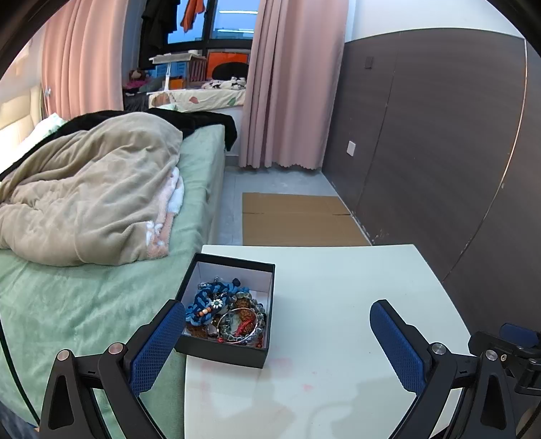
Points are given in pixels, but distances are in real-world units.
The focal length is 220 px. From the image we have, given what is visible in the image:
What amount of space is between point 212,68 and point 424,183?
2.264m

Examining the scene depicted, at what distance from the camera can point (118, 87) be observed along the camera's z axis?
1.199m

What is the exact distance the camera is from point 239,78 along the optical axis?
58.42 inches

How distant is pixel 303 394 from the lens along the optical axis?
7.33 inches

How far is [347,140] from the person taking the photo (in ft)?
4.628

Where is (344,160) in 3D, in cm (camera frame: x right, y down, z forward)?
(52.2, -43.0, 147.8)

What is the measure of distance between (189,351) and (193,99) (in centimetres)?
172.9

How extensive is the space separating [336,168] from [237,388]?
163.4cm

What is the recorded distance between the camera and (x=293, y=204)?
1401 millimetres

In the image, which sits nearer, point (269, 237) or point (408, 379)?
point (408, 379)

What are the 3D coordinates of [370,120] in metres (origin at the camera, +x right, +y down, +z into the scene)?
(0.583, -0.599, 1.122)

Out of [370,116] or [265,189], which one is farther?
[265,189]

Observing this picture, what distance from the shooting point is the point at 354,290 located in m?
0.321

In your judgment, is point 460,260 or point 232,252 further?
point 460,260

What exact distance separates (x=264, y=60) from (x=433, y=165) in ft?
4.056

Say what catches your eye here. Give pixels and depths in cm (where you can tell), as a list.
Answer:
- green sheet (77,303)
- beige blanket (87,195)
- white table (346,310): 28.9 cm
- black open box (261,352): 18.0 cm
- dark panelled wall (436,149): 66.5 cm

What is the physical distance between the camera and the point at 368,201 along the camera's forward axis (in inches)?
46.82

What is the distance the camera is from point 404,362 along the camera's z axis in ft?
0.198
